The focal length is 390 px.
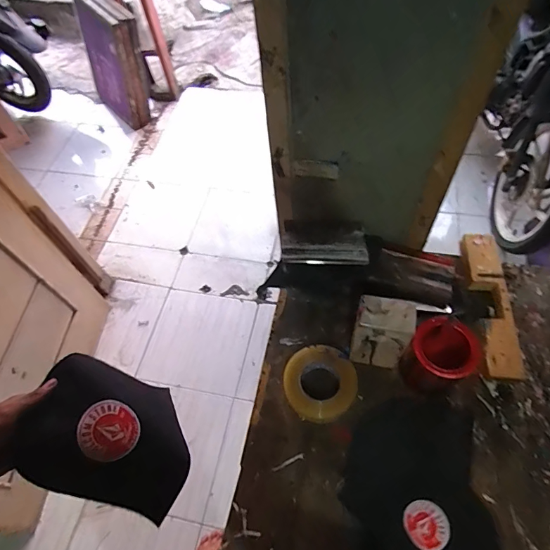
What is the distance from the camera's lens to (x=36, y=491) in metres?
1.235

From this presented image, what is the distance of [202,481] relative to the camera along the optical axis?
133.0 centimetres

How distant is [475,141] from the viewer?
198.1 cm

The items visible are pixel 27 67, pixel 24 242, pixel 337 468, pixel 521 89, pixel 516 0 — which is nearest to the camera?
pixel 516 0

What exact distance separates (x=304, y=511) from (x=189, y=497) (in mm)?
763

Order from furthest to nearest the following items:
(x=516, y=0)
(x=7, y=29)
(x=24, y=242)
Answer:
(x=7, y=29) → (x=24, y=242) → (x=516, y=0)

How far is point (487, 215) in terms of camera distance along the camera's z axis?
1802 mm

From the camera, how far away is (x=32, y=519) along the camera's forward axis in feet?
4.011

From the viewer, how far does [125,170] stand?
218.7cm

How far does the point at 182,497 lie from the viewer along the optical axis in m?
1.312

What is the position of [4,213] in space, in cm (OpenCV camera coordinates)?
(-77.2, -17.6, 112.4)

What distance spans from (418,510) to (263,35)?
0.826 meters

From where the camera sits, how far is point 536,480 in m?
0.718

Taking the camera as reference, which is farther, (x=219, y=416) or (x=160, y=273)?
(x=160, y=273)

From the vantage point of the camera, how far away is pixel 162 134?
2.352 metres

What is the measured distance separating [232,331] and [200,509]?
622 mm

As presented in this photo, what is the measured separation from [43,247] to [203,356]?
0.686 meters

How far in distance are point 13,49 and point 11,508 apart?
7.159 ft

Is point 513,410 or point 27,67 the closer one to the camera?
point 513,410

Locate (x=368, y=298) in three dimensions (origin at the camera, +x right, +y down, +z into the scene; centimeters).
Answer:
(16.1, 4.1, 68.0)

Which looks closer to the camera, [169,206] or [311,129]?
[311,129]

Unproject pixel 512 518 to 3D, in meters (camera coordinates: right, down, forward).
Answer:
(0.402, 0.413, 0.667)

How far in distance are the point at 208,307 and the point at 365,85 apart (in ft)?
3.853
